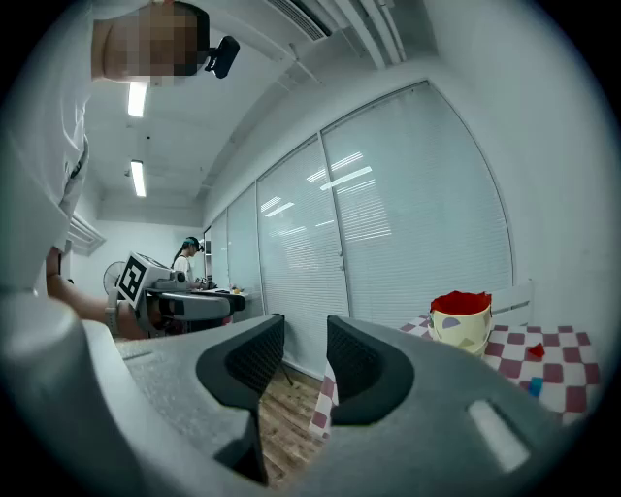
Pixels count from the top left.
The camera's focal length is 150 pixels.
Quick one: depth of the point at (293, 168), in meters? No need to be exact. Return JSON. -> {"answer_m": 1.4}
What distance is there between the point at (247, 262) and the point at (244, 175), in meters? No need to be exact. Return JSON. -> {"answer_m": 1.4}
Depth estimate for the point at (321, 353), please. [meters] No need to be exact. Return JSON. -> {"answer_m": 1.1}
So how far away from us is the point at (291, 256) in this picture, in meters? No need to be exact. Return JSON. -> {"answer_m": 1.4}
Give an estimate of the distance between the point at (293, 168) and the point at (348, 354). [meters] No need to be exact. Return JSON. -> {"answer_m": 1.6}
